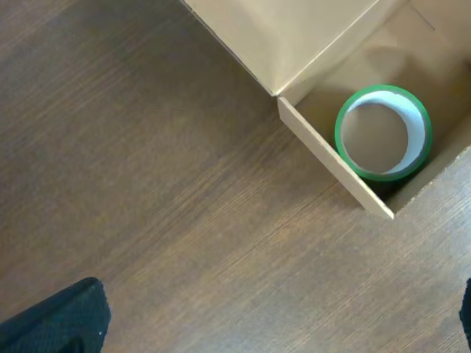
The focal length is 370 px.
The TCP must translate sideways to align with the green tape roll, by ten centimetres right.
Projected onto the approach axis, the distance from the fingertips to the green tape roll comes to twenty-seven centimetres.
